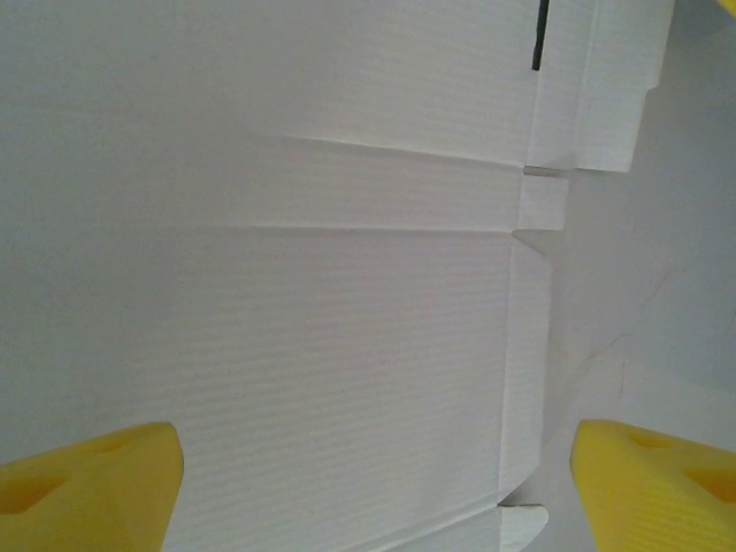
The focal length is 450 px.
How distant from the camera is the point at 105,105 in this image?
12.2 cm

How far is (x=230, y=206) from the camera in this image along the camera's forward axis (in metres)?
0.142

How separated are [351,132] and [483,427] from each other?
0.146 m

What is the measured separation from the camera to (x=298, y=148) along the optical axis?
15.0cm

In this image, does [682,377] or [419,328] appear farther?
[682,377]

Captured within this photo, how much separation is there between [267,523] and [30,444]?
8.2cm

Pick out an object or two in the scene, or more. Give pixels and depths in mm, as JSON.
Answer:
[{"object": "ribbed card", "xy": [345, 288], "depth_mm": 166}]

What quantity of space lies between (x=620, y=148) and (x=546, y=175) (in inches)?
2.31

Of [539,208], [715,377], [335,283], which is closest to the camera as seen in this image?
[335,283]

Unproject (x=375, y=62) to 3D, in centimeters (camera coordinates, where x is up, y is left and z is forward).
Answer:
(7.5, -0.2, 16.0)

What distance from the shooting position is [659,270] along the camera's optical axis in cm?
27.0

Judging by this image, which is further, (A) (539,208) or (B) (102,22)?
(A) (539,208)

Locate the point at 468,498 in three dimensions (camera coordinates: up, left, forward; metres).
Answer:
(-0.107, -0.048, 0.216)

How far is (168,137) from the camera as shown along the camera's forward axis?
0.429 feet

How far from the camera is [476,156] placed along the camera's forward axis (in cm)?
18.8

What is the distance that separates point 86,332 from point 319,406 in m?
0.081

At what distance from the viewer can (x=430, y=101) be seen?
173mm

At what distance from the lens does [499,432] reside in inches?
8.64
